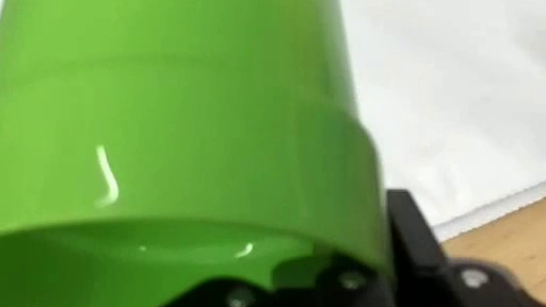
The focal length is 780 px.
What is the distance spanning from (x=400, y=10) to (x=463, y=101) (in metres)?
0.056

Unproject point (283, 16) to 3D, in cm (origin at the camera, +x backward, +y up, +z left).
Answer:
(-13.9, 2.4, -0.2)

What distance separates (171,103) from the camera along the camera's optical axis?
11.6cm

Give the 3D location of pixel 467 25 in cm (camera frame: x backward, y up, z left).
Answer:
(-39.2, 6.3, -9.5)

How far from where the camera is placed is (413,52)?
397mm

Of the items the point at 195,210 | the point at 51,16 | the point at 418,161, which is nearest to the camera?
the point at 195,210

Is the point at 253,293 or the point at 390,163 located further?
the point at 390,163

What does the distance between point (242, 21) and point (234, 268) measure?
7.2cm

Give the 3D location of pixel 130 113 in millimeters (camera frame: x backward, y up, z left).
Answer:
(-115, 6, 21)

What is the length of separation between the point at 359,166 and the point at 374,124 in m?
0.276

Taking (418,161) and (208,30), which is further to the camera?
(418,161)

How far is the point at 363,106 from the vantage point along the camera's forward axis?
40.5cm

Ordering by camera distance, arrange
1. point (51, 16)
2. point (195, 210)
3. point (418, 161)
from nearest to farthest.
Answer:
point (195, 210), point (51, 16), point (418, 161)

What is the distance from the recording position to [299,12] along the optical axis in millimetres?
143

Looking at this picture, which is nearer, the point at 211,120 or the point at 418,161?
the point at 211,120

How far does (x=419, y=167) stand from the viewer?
0.405m

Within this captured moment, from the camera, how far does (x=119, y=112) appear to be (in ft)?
0.376

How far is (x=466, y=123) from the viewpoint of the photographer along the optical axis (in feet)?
1.306

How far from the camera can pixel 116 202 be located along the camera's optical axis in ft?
0.352

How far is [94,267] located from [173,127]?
7.7 centimetres

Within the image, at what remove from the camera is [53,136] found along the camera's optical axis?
4.50 inches

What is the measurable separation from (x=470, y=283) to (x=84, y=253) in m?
0.091

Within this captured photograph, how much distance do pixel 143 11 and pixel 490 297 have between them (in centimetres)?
7.2
